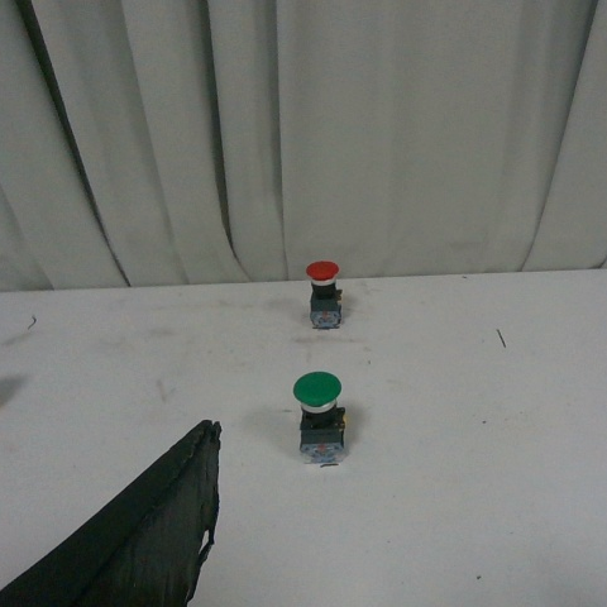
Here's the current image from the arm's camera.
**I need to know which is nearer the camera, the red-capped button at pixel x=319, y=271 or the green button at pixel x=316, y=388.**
green button

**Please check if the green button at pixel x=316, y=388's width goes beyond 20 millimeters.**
Yes

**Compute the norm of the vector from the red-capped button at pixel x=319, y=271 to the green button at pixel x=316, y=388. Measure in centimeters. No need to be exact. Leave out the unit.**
21

